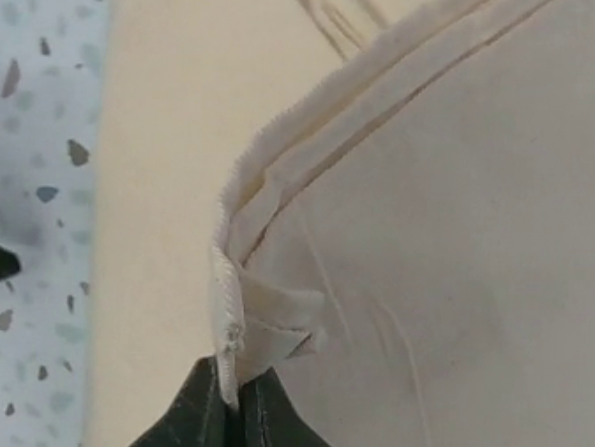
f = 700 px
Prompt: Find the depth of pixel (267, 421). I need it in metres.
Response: 0.103

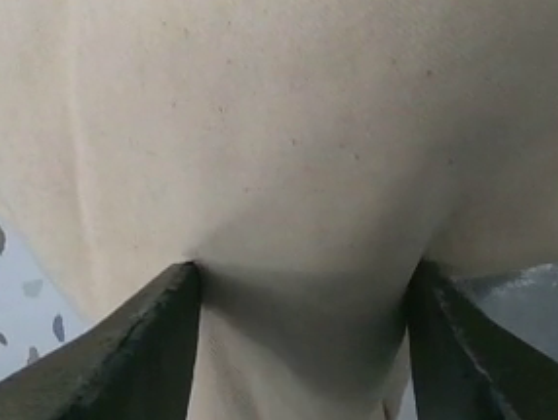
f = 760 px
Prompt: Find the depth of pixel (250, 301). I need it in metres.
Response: 0.141

